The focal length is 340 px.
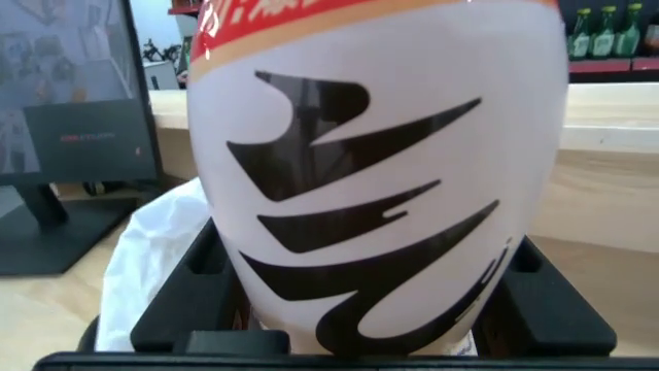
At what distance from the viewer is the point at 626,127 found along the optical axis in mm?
225

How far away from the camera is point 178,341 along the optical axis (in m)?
0.06

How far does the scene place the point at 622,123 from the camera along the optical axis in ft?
0.76

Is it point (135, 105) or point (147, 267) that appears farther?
point (135, 105)

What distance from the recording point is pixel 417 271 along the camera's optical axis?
0.06 meters

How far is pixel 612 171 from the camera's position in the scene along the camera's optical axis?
0.34 m

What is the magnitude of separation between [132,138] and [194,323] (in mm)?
431

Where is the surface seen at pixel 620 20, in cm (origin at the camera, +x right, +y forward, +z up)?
(116.6, 133.2, 65.9)

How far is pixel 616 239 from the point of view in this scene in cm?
36.9

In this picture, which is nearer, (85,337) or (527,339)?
(527,339)

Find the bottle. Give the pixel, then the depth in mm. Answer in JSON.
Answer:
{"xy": [382, 176], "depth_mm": 54}

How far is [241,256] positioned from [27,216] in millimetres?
704

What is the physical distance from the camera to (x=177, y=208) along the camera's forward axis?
0.29 metres

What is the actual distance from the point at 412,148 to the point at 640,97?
317mm

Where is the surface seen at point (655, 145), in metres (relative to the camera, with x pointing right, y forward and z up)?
(0.215, 0.219, 0.026)

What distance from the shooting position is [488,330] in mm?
82

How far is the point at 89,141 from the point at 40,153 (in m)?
0.07

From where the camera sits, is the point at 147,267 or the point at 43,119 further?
the point at 43,119
